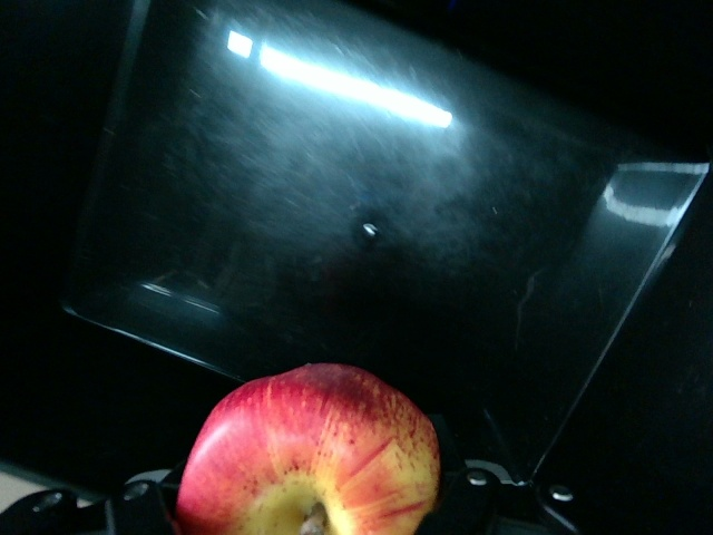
### distance camera the spot at pixel (78, 207)
(Unit: cm)
approximately 23.2 centimetres

### Find the depth of the apple located at (309, 451). (Unit: cm)
approximately 10.7 centimetres

### What's the distance from my viewpoint to the spot at pixel (499, 73), in cm?
approximately 21.4 centimetres

### Where along the depth axis is the spot at pixel (217, 87), counting from the camera, in cm?
approximately 21.9 centimetres

### How much deeper does the spot at pixel (284, 125) sit in the image than the spot at pixel (28, 517), in cm?
approximately 12.5 centimetres

### Depth estimate for the spot at pixel (402, 132), please. (Unit: cm)
approximately 22.2 centimetres

### Camera distance of the spot at pixel (468, 324), in cm?
approximately 24.4 centimetres

